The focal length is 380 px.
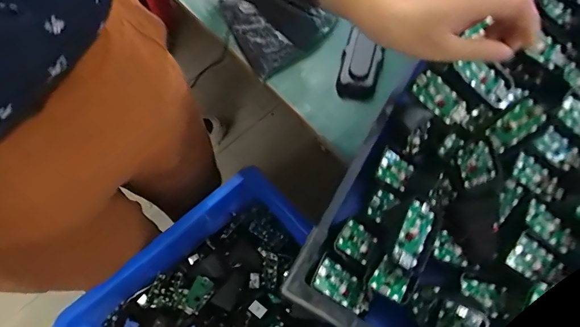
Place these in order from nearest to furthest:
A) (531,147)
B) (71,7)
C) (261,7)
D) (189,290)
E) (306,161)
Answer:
(71,7) < (261,7) < (531,147) < (189,290) < (306,161)

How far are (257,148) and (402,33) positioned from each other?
37.02 inches

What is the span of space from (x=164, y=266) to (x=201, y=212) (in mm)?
120

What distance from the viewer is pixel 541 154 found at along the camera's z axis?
1.342 feet

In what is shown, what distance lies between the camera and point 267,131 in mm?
1192

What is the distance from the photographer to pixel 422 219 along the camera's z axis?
1.225ft

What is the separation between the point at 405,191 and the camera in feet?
1.357

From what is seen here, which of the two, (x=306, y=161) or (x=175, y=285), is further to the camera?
(x=306, y=161)

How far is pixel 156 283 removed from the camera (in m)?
0.676

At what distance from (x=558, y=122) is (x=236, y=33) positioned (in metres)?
0.405

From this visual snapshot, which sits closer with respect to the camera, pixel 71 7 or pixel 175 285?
pixel 71 7

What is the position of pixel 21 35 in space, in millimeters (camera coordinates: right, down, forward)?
(-129, -62, 184)

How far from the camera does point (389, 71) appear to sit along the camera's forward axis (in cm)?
51.2

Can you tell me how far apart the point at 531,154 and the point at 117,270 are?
594mm

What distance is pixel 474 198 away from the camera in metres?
0.393

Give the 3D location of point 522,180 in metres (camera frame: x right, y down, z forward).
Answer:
(0.241, 0.017, 0.396)

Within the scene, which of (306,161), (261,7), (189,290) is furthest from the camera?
(306,161)

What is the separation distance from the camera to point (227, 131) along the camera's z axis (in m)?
1.263

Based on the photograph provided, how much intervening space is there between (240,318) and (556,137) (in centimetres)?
52.9

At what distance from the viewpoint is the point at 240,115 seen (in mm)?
1220

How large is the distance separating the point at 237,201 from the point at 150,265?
0.608 ft

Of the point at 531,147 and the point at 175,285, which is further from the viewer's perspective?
the point at 175,285

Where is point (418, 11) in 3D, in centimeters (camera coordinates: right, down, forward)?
(10.0, -11.8, 29.7)
